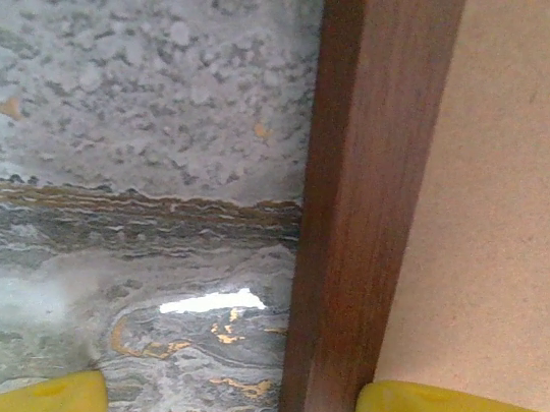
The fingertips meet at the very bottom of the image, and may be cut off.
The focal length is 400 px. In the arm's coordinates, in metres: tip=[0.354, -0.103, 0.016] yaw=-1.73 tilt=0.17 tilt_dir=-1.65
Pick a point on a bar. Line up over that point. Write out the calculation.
Bar: at (352, 203)
Spot straight below the gripper: (236, 376)
Error right in the image ≈ 0.018 m
Error up in the image ≈ 0.048 m
Image right, in the arm's axes = (cos(yaw), sin(yaw)) = (cos(-1.73), sin(-1.73)) = (-0.159, -0.987)
Image up, in the arm's axes = (-sin(yaw), cos(yaw)) = (0.987, -0.159)
Move = error right × image right + error up × image up = 0.018 × (-0.159, -0.987) + 0.048 × (0.987, -0.159) = (0.045, -0.025) m
New position = tip + move = (0.354, -0.103) + (0.045, -0.025) = (0.399, -0.128) m
Distance to move = √(0.045² + (-0.025)²) = 0.051 m
Lined up to begin with (within 0.02 m)? 0.051 ≥ 0.02, so no
